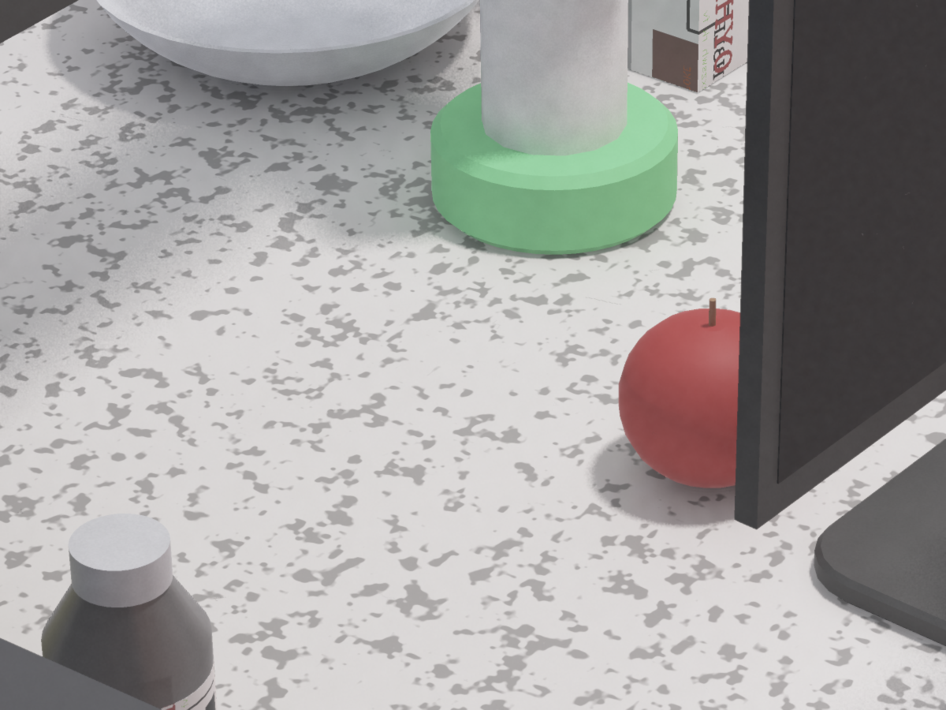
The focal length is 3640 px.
Q1. I need the actual distance from the bottle at (x=132, y=617) to pixel (x=931, y=405), not the on-screen one.
A) 0.04 metres
B) 0.08 metres
C) 0.38 metres
D) 0.18 metres
A1. C

Q2. Of the two, pixel (x=60, y=370) and the bottle at (x=132, y=617), which one is farther back?
A) the bottle at (x=132, y=617)
B) pixel (x=60, y=370)
A2. B

Q3. What's the depth of pixel (x=931, y=405) in this frame?
A) 1.33 metres
B) 0.75 metres
A3. A

Q4. Distance of pixel (x=552, y=556) from the lens?
A) 1.25 metres
B) 3.60 metres
C) 0.74 metres
D) 2.12 metres
A4. A

Q5. Which of these two is further from the camera: pixel (x=610, y=33), pixel (x=895, y=599)?
A) pixel (x=895, y=599)
B) pixel (x=610, y=33)
A5. B

Q6. How far off is pixel (x=921, y=401) from whoever took this picture?
A) 2.28 metres
B) 4.83 metres
C) 0.51 metres
D) 1.08 metres
A6. D

Q7. Let me know the depth of pixel (x=50, y=587).
A) 1.24 metres
B) 2.70 metres
A7. A

